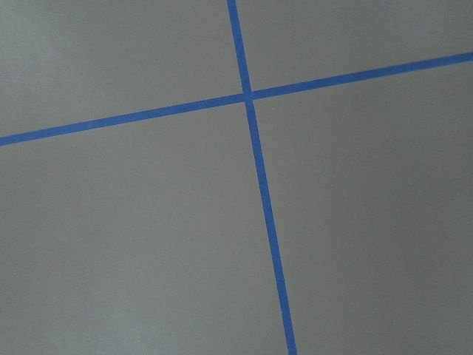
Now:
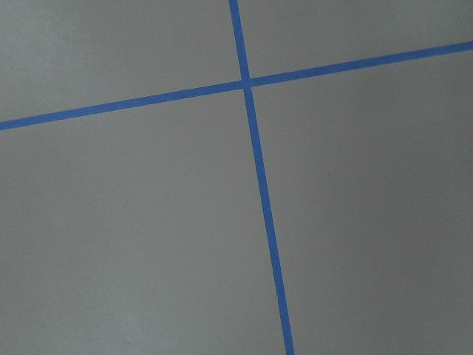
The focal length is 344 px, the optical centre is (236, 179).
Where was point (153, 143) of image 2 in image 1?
[154, 158]
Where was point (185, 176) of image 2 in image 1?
[186, 190]
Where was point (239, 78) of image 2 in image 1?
[241, 91]
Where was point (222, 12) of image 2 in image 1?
[223, 24]
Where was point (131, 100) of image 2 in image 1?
[131, 115]
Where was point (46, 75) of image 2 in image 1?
[44, 89]
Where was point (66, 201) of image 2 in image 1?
[67, 217]
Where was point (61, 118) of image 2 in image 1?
[61, 133]
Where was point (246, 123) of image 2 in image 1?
[248, 137]
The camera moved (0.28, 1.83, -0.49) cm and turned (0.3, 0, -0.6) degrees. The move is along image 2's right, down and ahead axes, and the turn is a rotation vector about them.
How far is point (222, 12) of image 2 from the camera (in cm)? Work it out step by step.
Match in image 1: (223, 24)
Lens distortion: small
Without the rotation = (223, 24) rotated by (-0.3, 0, 0.6) degrees = (225, 26)
Parallax in y = 26 − 12 = 14 px
Pixels from centre = 26 − 179 = -153 px
Depth = (focal length × move down − pixels from centre × move ahead) / parallax = (344 × 1.83 − (-153) × (-0.49)) / 14 = (629.52 − 74.97) / 14 = 554.55 / 14 = 39.6 cm
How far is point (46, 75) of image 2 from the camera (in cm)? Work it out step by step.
Match in image 1: (44, 89)
Lens distortion: small
Without the rotation = (44, 89) rotated by (-0.3, 0, 0.6) degrees = (45, 89)
Parallax in y = 89 − 75 = 14 px
Pixels from centre = 89 − 179 = -90 px
Depth = (focal length × move down − pixels from centre × move ahead) / parallax = (344 × 1.83 − (-90) × (-0.49)) / 14 = (629.52 − 44.1) / 14 = 585.42 / 14 = 41.8 cm
